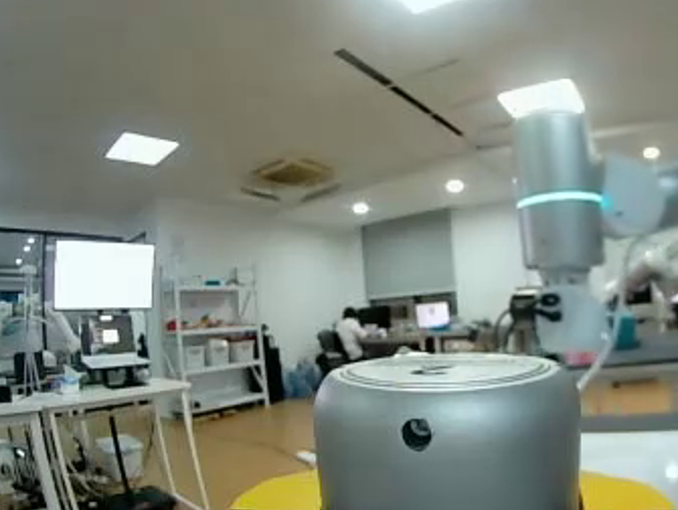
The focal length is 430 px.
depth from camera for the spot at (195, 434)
The depth is 146.0 in.
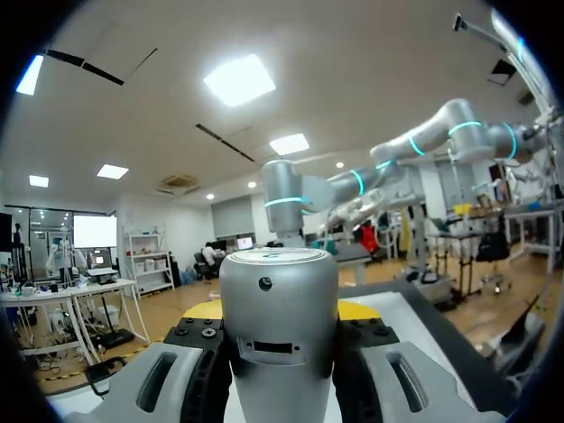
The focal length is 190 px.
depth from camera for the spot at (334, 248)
The depth is 77.9 in.
